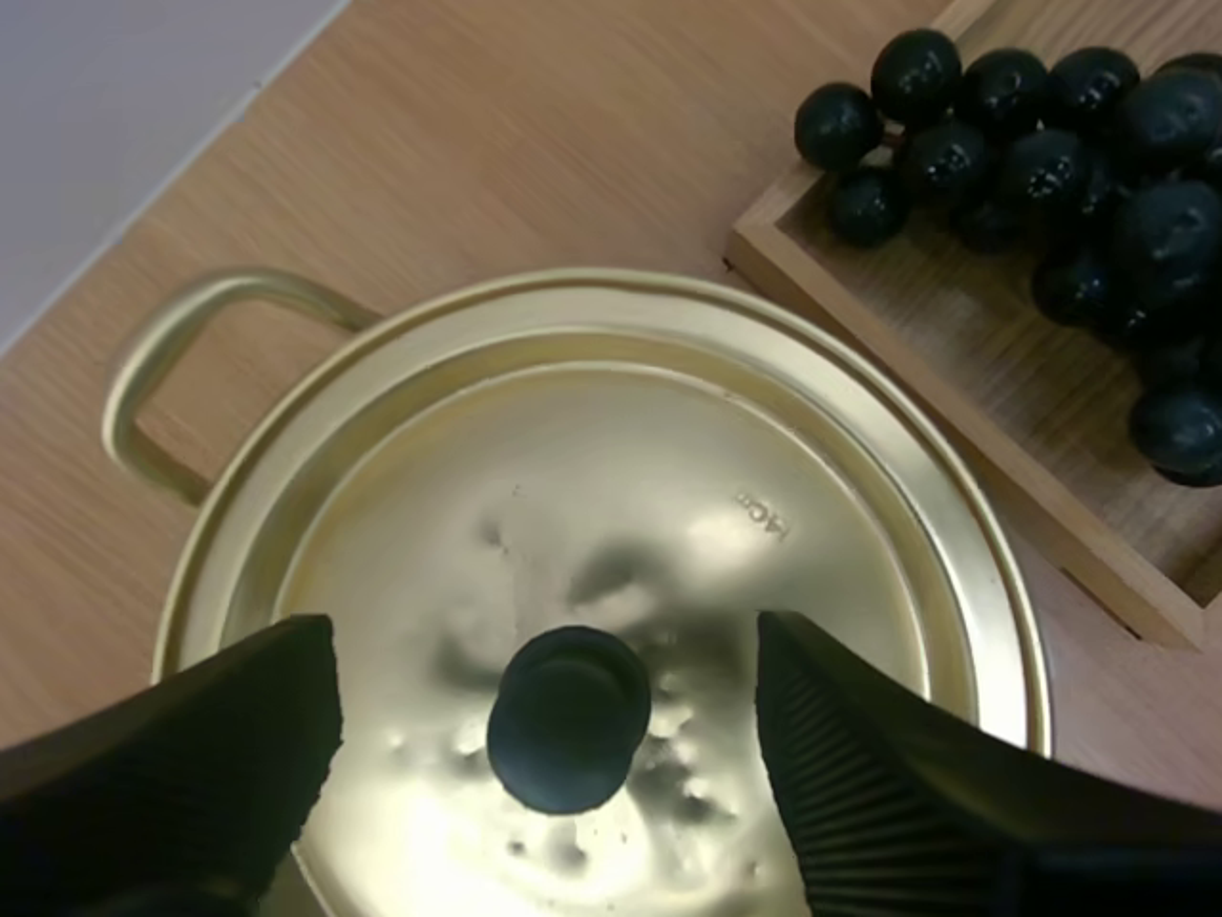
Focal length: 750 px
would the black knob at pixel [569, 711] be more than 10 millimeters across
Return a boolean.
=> true
